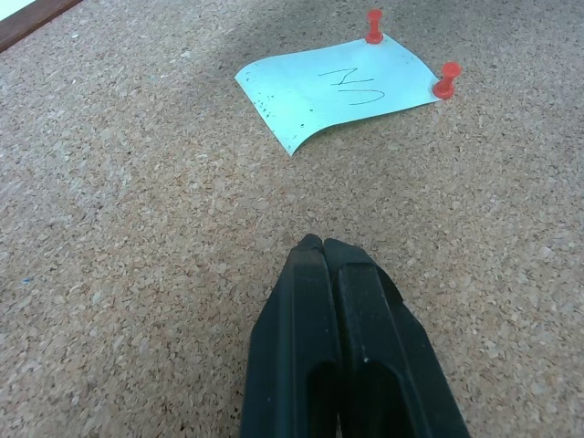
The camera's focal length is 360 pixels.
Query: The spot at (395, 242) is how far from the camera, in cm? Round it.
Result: 11 cm
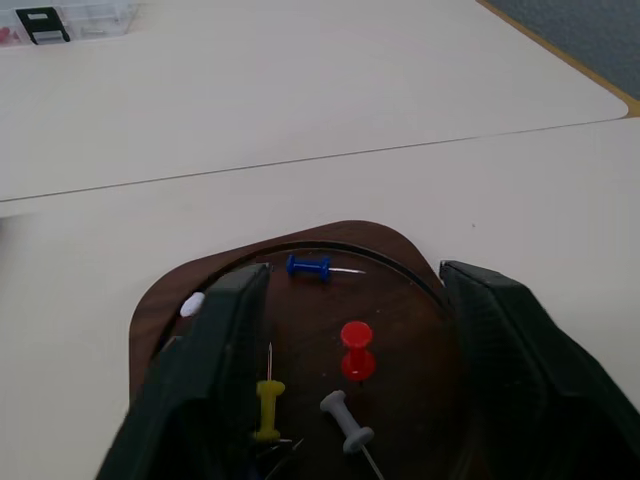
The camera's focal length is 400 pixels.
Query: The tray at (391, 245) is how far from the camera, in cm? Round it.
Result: 17 cm
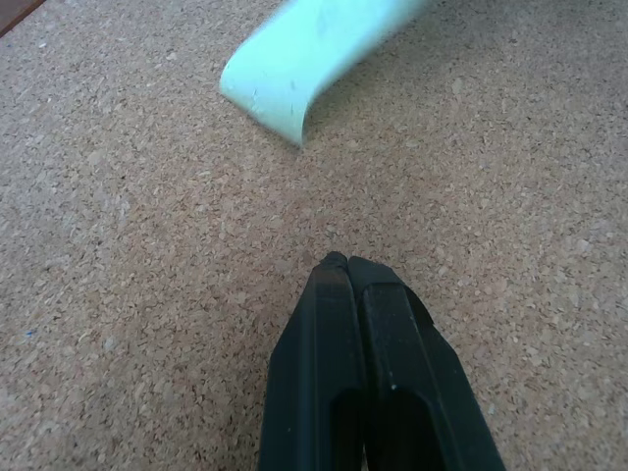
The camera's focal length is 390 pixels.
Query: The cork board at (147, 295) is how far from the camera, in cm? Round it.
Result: 11 cm
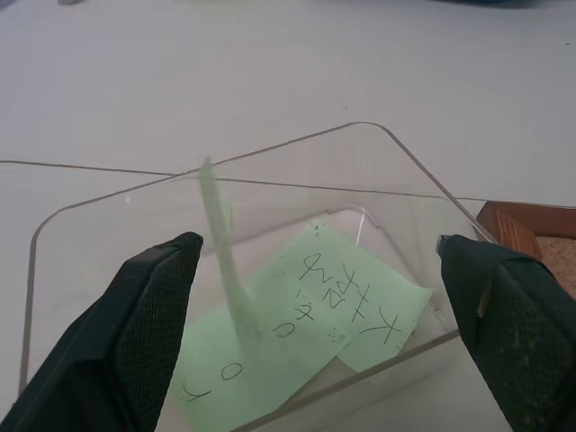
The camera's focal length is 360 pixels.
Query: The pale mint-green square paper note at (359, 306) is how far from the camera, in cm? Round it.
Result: 16 cm
